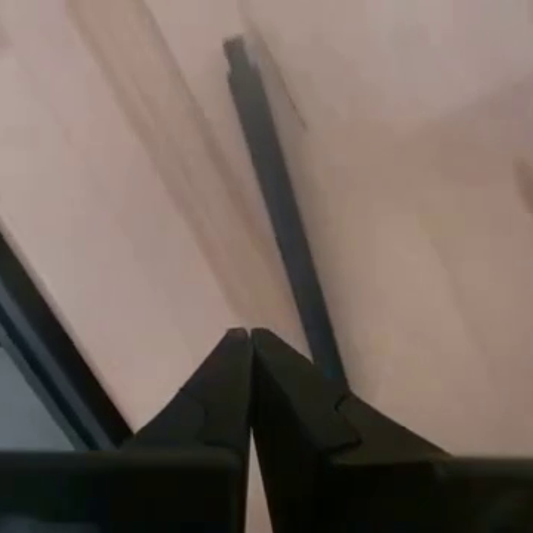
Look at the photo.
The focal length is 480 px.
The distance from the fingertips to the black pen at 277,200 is 66 mm.
